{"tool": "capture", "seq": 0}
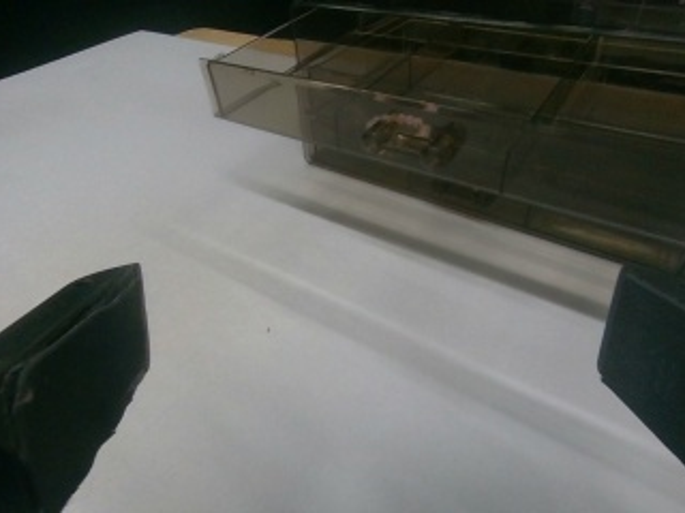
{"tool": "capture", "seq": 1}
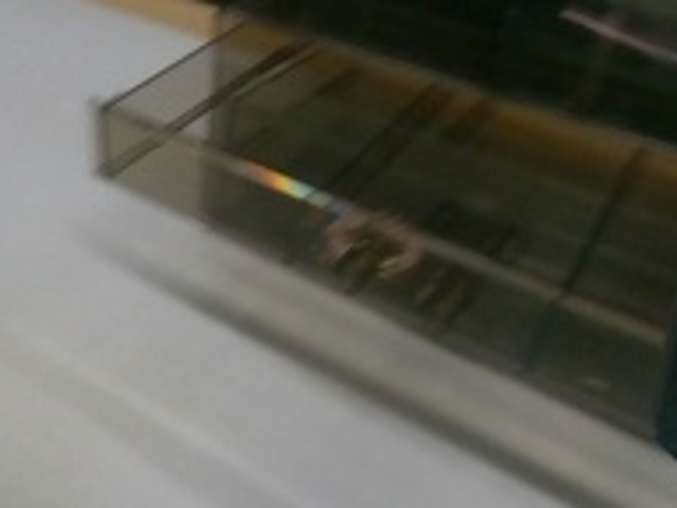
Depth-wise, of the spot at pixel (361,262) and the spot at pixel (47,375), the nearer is the spot at pixel (361,262).
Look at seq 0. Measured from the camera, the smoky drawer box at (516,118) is 15.5cm away.
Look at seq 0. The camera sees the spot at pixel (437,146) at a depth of 17.0cm.
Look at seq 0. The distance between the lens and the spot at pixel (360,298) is 22.8cm.
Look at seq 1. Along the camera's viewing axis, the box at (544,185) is 26.3cm out.
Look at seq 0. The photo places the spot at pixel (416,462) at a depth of 16.7cm.
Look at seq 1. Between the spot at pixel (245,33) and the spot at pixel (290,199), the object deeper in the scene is the spot at pixel (245,33).
